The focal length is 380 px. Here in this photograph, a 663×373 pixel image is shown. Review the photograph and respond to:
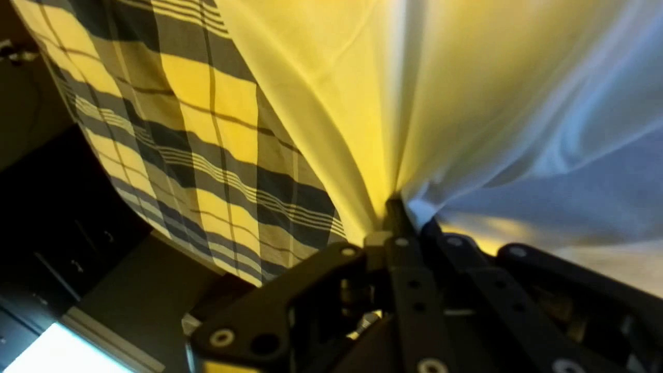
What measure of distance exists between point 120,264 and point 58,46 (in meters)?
2.093

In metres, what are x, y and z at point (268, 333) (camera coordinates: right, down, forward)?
(-0.015, 0.034, 0.088)

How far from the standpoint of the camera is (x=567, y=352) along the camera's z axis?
72 millimetres

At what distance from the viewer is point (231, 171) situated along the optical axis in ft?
2.368

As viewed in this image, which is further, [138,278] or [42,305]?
[138,278]

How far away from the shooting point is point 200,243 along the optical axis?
1029mm

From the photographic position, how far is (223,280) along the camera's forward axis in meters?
2.374

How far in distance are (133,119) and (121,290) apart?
200.5 centimetres

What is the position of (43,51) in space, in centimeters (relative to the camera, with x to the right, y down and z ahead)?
(-55.7, -26.1, 72.8)

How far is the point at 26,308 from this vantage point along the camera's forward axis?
74.71 inches

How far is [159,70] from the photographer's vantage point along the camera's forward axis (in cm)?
60.9

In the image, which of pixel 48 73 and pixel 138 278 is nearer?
pixel 48 73

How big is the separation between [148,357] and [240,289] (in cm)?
66.0

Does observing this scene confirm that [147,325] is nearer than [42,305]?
No

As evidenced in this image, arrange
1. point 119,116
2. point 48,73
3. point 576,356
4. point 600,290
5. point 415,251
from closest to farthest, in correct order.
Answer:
point 576,356 → point 600,290 → point 415,251 → point 119,116 → point 48,73

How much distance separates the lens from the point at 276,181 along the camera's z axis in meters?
0.683

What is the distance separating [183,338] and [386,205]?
2.496 metres

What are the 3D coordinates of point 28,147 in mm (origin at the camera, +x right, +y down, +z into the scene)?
(-1609, -211, 2004)

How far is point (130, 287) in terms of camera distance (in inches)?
93.33

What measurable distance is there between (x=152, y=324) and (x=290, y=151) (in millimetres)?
2166

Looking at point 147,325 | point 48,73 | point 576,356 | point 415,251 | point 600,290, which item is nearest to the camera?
point 576,356

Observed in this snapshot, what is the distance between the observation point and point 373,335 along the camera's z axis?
0.088 meters

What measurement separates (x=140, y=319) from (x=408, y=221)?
8.502 ft
